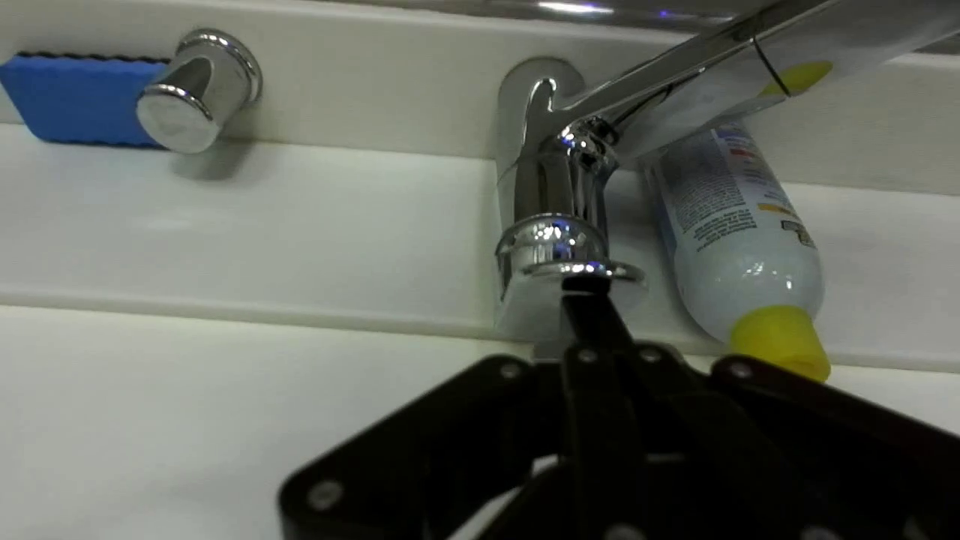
[request] Along whichever side is longest, how long is the small chrome fitting? Answer in a sentence.
[reply] I make the small chrome fitting about 82 millimeters.
[request] The small chrome fitting less wide than 25 millimeters? True or false?
[reply] False
[request] What's the range from the camera to the spray bottle? Tell me briefly.
[reply] 259 millimeters from the camera.
[request] Which is the more faraway one, the lever or the small chrome fitting? Answer in a sentence.
[reply] The small chrome fitting is the farther one.
